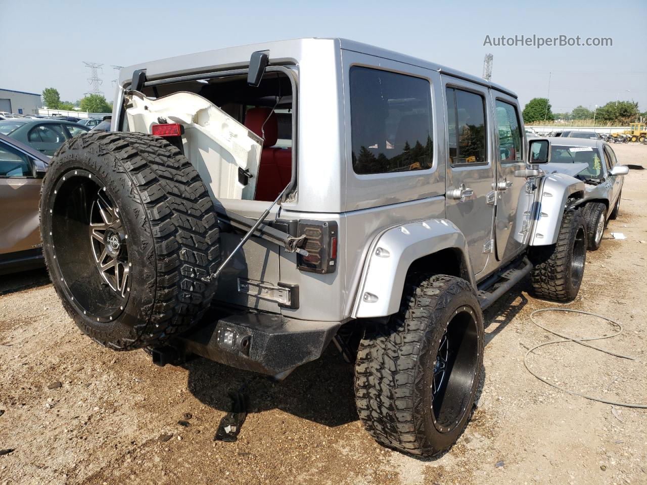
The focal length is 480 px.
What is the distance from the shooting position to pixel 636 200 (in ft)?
40.7

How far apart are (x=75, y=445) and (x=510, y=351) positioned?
317 cm

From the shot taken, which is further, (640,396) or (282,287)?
(640,396)

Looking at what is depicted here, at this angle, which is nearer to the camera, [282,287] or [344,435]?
[282,287]

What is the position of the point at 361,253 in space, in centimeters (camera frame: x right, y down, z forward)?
(18, 5, 224)

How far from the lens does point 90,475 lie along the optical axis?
2.44 metres

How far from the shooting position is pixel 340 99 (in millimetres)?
2107

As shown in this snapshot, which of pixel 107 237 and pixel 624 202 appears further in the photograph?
pixel 624 202

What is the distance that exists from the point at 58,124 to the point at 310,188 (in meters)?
10.0

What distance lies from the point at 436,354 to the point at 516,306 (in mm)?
2867

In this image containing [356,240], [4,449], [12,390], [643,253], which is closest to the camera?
[356,240]

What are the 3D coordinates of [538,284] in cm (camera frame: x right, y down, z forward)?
(219, 43, 491)

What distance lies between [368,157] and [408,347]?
93 centimetres

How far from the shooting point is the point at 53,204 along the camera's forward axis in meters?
2.42

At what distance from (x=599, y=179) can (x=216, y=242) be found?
6.81 meters

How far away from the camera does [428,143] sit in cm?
275

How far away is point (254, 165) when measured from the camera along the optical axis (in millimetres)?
2385

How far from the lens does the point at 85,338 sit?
3.91 m

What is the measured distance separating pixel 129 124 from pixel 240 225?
3.59 ft

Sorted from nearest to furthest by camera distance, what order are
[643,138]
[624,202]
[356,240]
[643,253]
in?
1. [356,240]
2. [643,253]
3. [624,202]
4. [643,138]

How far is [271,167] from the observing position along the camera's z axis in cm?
284

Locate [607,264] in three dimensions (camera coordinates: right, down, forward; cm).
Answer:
(389, 30, 659)

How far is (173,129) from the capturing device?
2348 mm
